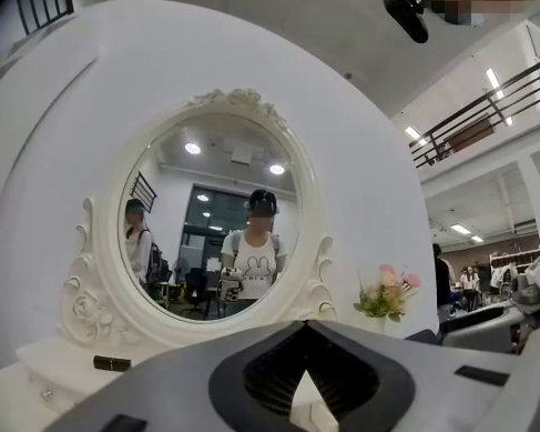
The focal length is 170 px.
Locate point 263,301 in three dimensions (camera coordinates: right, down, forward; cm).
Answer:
(-1.9, 18.4, 33.7)

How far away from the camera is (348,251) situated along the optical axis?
1.471ft

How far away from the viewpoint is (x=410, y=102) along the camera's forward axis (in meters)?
3.103

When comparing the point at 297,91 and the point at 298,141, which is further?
the point at 297,91

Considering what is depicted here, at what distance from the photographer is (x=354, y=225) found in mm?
488

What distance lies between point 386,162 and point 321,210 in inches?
21.94

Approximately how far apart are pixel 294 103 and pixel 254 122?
0.213 metres

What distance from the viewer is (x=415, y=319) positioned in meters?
0.448

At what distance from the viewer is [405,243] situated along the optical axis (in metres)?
0.554

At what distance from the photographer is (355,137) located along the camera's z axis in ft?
2.189

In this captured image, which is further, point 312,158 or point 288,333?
point 312,158

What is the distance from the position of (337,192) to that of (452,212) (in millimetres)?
4064

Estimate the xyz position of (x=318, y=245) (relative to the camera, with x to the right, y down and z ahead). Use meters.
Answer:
(0.122, 0.076, 0.405)

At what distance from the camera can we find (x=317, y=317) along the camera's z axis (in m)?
0.351

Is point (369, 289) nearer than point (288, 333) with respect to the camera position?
No

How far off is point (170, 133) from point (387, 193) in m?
0.821

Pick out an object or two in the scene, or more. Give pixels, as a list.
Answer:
- oval mirror (215, 228)

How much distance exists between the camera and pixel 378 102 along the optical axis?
3.531m
